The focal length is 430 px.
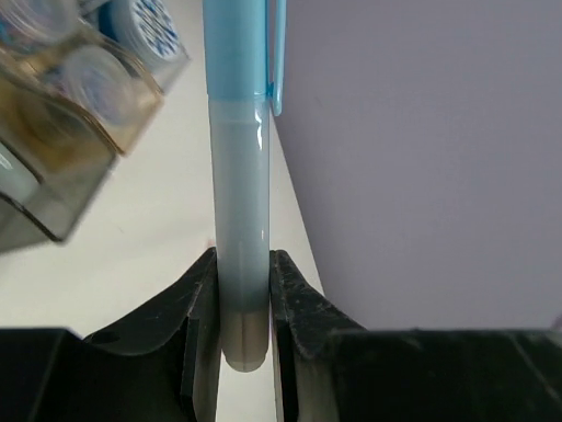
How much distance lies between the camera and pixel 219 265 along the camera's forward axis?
117mm

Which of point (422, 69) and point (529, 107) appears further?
point (422, 69)

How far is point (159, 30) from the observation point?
33.4 cm

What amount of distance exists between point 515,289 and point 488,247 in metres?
0.079

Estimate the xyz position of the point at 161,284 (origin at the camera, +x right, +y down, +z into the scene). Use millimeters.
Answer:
(-106, 65, 375)

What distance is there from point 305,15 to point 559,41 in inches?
15.43

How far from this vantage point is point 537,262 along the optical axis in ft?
2.231

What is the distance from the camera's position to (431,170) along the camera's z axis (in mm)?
717

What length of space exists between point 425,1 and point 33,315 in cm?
69.4

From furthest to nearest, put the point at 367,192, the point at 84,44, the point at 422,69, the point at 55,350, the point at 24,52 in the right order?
the point at 367,192, the point at 422,69, the point at 84,44, the point at 24,52, the point at 55,350

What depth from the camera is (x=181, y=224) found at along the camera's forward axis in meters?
0.424

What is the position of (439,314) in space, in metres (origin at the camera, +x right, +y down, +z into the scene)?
(0.273, 0.177, 0.746)

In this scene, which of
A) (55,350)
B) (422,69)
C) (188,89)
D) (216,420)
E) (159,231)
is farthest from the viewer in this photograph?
(422,69)

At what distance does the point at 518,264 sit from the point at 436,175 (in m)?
0.189

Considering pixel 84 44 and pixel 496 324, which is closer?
pixel 84 44

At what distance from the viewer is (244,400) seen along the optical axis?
43.9cm

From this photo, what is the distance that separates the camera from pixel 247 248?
0.107 meters

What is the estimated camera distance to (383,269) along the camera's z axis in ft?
2.524

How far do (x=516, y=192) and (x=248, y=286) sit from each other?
68.2cm

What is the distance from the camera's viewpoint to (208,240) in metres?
0.461

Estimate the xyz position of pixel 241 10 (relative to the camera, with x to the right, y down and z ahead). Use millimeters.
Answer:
(-8, -39, 83)

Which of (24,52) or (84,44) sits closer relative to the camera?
(24,52)
